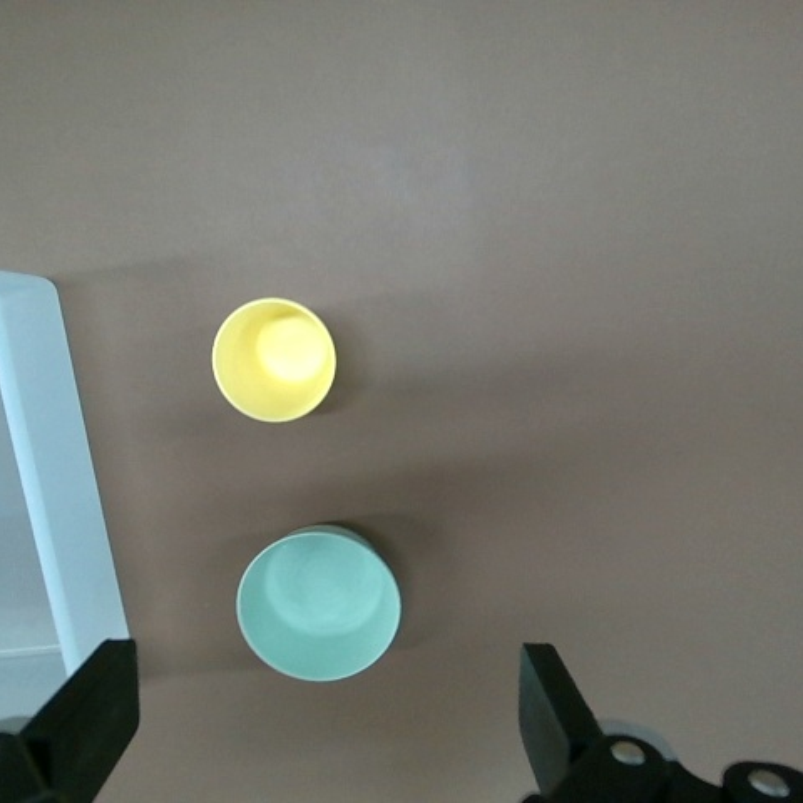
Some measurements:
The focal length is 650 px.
1. If the gripper's fingertips are the origin and the axes are the camera's (x right, y down, z forward), what are the yellow cup's coordinates in cm?
(-6.3, -10.5, 31.5)
